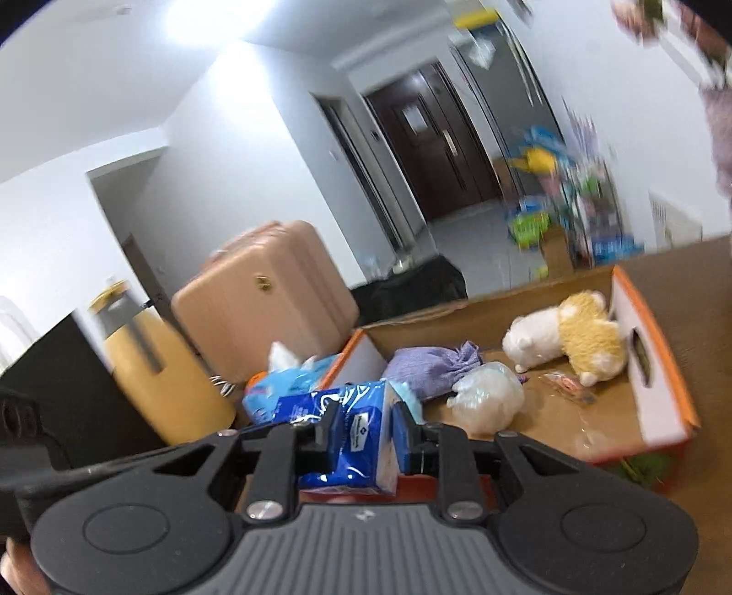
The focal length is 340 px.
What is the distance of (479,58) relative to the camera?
1936mm

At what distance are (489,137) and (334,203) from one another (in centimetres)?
247.3

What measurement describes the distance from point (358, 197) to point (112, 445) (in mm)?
3114

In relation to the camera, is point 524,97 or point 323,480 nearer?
point 323,480

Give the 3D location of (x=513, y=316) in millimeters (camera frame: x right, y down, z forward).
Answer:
(163, -16, 355)

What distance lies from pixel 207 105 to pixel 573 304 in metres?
3.364

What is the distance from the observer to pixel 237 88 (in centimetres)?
222.1

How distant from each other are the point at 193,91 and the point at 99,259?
1783 mm

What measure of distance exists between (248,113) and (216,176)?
27.88 inches

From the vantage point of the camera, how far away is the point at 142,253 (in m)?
3.675

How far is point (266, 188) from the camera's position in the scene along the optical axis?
2679mm

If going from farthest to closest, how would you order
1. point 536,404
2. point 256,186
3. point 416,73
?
point 416,73 → point 256,186 → point 536,404

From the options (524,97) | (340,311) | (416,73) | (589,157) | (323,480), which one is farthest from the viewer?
(416,73)

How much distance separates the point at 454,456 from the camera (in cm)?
8.1

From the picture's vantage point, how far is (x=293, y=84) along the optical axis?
255.8cm

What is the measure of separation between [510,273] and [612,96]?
1.498 meters

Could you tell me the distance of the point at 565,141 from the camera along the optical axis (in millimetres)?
1989

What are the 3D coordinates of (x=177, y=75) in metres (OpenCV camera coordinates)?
(-1.637, -2.198, 1.955)

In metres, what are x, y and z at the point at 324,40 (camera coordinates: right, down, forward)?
(-0.471, -3.183, 2.707)

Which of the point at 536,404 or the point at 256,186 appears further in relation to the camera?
the point at 256,186

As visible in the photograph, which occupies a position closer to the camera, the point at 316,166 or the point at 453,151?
the point at 316,166

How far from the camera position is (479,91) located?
6.924 feet

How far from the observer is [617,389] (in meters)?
0.240
